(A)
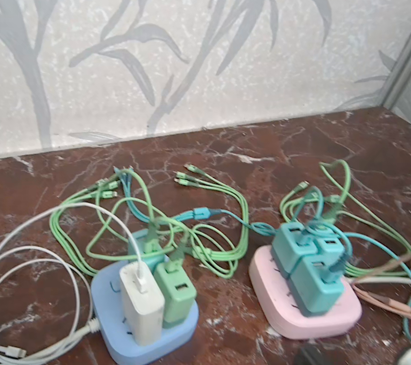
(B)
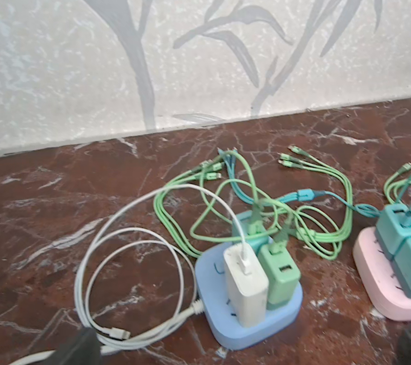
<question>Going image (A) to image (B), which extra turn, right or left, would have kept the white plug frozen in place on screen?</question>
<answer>right</answer>
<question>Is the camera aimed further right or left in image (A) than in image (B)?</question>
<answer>right</answer>
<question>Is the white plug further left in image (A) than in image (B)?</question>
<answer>yes</answer>
